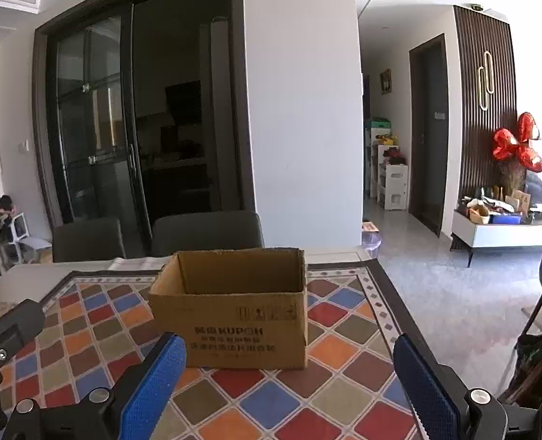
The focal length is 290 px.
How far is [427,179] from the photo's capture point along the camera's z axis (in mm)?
3160

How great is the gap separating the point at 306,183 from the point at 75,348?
4.384 feet

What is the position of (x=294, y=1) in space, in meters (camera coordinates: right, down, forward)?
(0.102, -1.186, 1.264)

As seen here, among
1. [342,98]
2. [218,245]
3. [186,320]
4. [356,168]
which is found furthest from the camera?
[356,168]

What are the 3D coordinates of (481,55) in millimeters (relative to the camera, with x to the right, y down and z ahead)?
(1783, -1526, 1800)

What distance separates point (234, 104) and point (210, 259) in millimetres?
1215

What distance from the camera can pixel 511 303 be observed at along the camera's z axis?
1497 millimetres

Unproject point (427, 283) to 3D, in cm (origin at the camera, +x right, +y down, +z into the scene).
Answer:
(114.6, 44.5, 190.8)

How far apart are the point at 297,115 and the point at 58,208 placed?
178.7cm

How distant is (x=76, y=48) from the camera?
4.769ft

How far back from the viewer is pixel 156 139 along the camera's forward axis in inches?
75.69

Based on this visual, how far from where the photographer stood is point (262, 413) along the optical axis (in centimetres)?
34.6

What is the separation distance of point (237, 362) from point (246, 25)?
5.088 feet

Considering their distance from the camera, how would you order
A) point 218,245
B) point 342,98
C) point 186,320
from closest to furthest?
point 186,320 → point 218,245 → point 342,98

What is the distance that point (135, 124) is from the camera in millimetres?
1622

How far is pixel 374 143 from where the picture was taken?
381.6 centimetres

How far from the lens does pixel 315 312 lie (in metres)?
0.568

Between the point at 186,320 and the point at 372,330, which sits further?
the point at 372,330

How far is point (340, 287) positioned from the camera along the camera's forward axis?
654 millimetres

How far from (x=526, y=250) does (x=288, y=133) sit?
2.430m

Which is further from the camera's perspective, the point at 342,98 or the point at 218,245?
the point at 342,98

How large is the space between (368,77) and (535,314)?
454.0cm

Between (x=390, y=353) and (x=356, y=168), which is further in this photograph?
(x=356, y=168)
